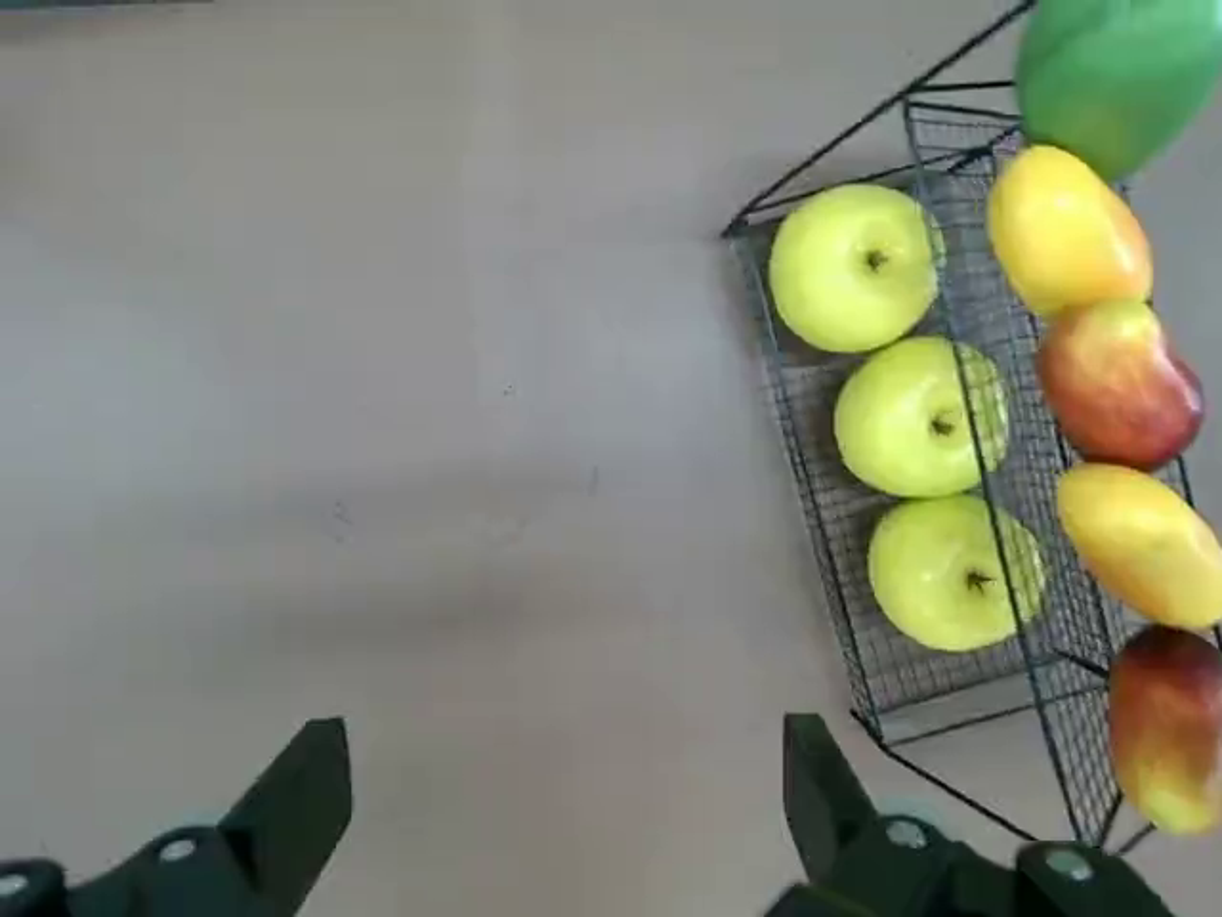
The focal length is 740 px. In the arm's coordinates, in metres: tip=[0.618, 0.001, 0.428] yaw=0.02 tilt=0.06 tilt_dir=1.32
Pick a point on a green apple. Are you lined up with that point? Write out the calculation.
Green apple: pixel (936, 562)
Where the gripper would land: (595, 502)
Gap right in the image ≈ 0.225 m
Gap up in the image ≈ -0.034 m
Image right, in the arm's axes = (cos(yaw), sin(yaw)) = (cos(0.02), sin(0.02)) = (1.000, 0.020)
Image up, in the arm's axes = (-sin(yaw), cos(yaw)) = (-0.020, 1.000)
Move = gap right × image right + gap up × image up = 0.225 × (1.000, 0.020) + (-0.034) × (-0.020, 1.000) = (0.226, -0.030) m
Target = tip + move = (0.618, 0.001) + (0.226, -0.030) = (0.844, -0.029) m
Length of the move = √(0.226² + (-0.030)²) = 0.228 m
Lined up (within 0.02 m)? 0.228 ≥ 0.02, so no
